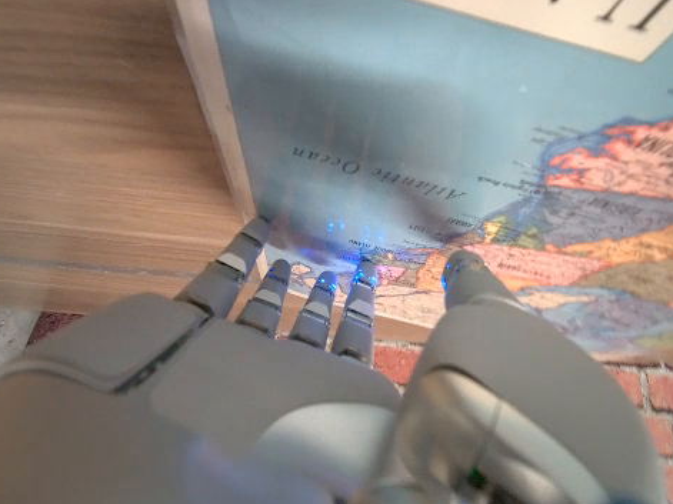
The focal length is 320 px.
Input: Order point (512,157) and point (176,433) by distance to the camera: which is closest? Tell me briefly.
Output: Comparing point (512,157) and point (176,433), the smaller distance from the camera belongs to point (176,433).
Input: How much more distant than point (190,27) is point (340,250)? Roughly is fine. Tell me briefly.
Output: The camera's distance to point (340,250) is greater than its distance to point (190,27) by 3 inches.
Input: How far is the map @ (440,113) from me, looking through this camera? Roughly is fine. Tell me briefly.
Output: Along the camera's viewing axis, the map @ (440,113) is 4 inches out.
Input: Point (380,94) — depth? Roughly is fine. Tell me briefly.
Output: The estimated depth of point (380,94) from the camera is 3 inches.
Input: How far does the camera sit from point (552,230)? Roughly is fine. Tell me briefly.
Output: The estimated depth of point (552,230) from the camera is 5 inches.
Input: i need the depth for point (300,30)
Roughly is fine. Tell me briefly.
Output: Point (300,30) lies at roughly 3 inches from the camera.
